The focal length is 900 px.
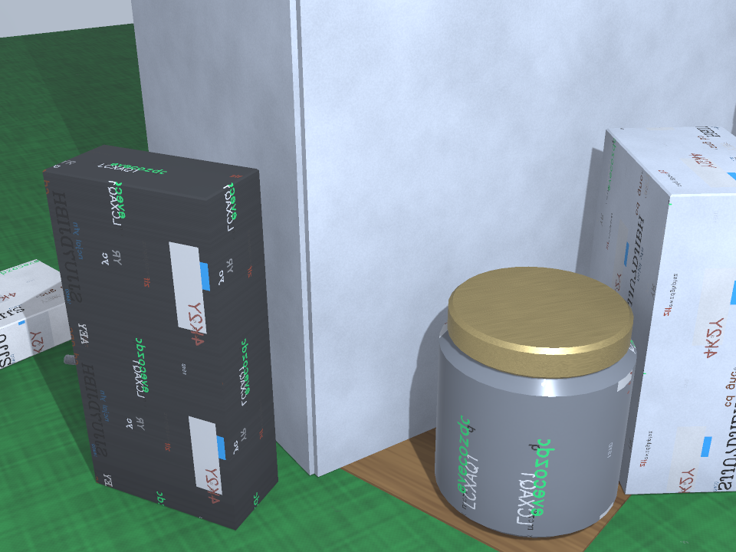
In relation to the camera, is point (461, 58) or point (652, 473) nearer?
point (461, 58)

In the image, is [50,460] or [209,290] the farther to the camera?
[50,460]

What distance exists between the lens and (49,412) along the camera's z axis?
1.662ft

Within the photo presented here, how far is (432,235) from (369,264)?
0.037 m

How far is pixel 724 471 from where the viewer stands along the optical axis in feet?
1.423

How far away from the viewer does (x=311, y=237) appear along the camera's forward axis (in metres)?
0.395

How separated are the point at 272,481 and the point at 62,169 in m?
0.180

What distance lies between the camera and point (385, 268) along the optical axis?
1.399 feet

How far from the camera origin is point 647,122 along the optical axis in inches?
19.57

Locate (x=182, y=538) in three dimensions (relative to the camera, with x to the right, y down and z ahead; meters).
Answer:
(-0.086, 0.121, 0.415)

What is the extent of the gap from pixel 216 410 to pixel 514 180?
0.187 metres

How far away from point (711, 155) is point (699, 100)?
0.115 m

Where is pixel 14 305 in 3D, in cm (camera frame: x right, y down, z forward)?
(-22.2, 1.9, 56.3)

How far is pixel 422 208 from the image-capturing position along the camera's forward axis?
426mm

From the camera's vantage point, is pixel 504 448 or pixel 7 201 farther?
pixel 7 201

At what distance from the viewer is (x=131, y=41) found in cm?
144.7

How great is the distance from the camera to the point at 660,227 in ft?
1.252
